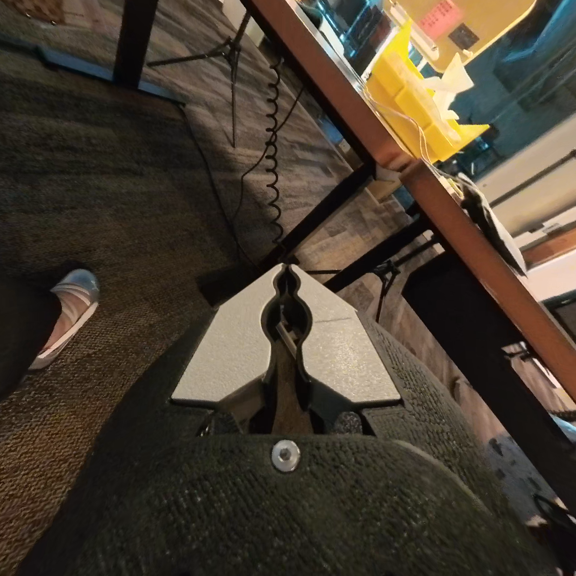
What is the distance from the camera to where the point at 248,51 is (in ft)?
9.412

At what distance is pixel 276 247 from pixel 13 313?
66.4cm

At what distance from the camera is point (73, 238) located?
0.646 m

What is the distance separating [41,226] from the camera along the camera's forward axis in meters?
0.613

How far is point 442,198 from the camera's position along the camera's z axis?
0.963 ft

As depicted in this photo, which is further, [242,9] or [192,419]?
[242,9]

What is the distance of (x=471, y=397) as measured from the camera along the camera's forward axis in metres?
1.781

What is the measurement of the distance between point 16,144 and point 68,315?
570 millimetres

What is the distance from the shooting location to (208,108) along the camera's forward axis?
58.74 inches

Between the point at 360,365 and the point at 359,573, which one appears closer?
the point at 359,573

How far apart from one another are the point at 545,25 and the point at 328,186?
13.768 feet

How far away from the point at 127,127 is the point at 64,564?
1.314 meters

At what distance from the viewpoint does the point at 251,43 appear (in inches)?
125.87

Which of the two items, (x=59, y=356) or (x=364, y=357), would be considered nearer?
(x=364, y=357)

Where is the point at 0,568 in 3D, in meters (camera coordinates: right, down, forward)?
(-0.432, 0.421, 0.363)

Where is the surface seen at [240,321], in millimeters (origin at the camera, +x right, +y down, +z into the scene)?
(-18, 13, 92)

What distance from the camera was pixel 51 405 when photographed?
476 mm
